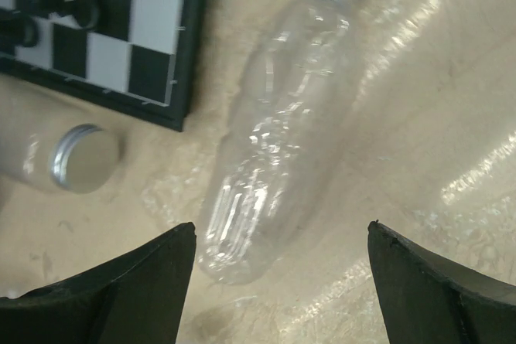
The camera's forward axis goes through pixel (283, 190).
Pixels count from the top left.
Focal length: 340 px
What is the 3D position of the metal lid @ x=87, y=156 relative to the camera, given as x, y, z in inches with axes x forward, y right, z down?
[9.7, -5.7, -1.0]

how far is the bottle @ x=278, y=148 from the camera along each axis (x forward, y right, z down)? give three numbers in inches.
[8.1, -0.1, -1.0]

